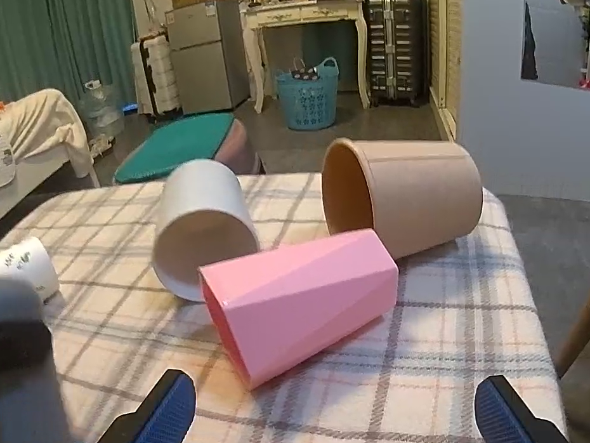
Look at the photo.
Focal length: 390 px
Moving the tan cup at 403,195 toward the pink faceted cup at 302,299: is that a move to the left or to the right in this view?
Left.
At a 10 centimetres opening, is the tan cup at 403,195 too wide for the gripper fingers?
No.
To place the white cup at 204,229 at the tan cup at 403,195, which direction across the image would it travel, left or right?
Right.
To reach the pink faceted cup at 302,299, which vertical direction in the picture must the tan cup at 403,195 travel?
Down.
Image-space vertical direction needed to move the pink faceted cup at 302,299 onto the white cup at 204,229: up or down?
Up.
